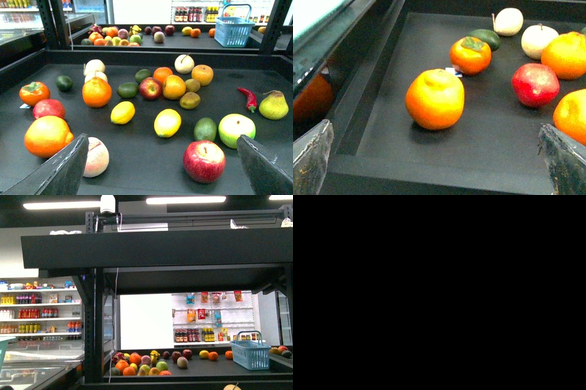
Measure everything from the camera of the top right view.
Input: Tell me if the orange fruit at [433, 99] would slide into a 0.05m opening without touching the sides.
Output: no
